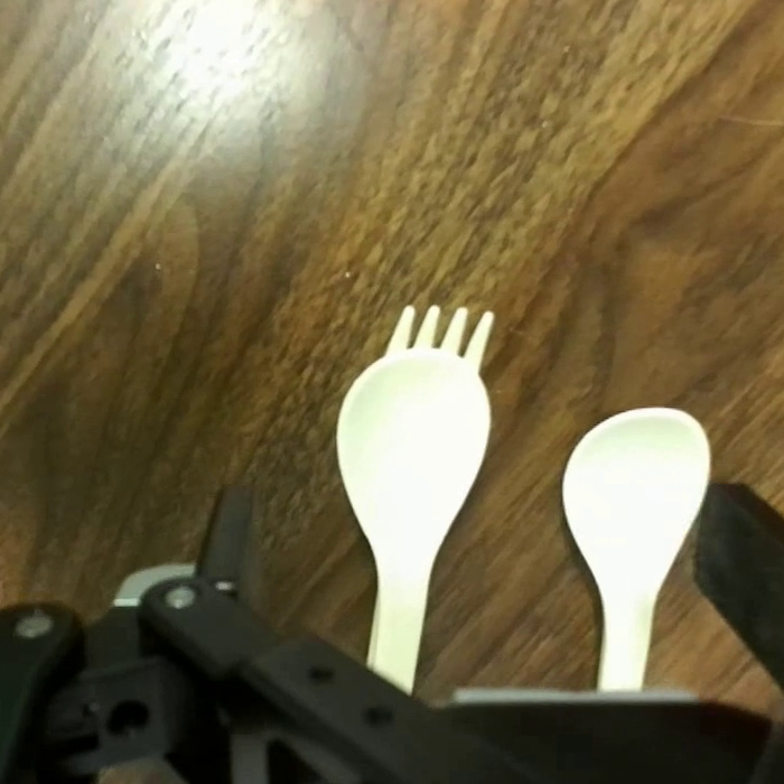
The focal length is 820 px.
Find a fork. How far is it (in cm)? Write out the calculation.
Location: (416, 418)
Opposite edges: (342, 474), (461, 506)
Size in pixels = sqrt((461 - 342)**2 + (506 - 474)**2) = 123 px
Actual size ~ 3.2 cm
Depth = focal length * actual size / size in pixels = 820 * 3.2 / 123 = 21.3 cm
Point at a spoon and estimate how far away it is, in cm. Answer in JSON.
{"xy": [640, 463], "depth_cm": 21.3}
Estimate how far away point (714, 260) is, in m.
0.203
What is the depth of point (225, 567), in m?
0.126
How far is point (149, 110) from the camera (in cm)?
18.2
